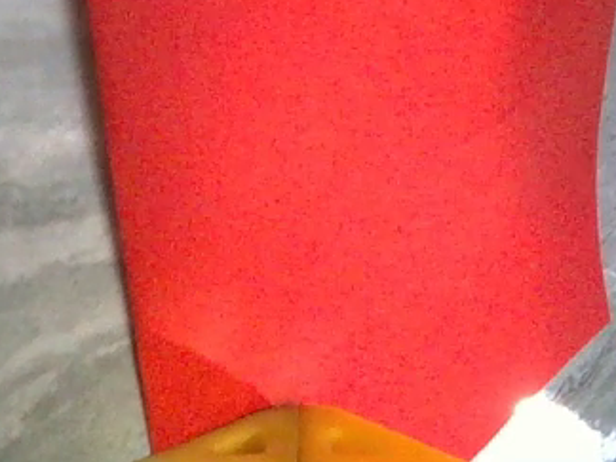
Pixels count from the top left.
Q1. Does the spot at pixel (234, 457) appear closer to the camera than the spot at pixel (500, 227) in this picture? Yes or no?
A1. yes

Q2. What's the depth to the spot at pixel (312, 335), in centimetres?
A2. The distance from the camera to the spot at pixel (312, 335) is 9 cm.

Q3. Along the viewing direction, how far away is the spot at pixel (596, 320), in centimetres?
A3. The photo places the spot at pixel (596, 320) at a depth of 18 cm.

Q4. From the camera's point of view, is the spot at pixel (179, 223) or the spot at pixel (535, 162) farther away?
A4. As for the spot at pixel (535, 162) and the spot at pixel (179, 223), the farther away is the spot at pixel (535, 162).

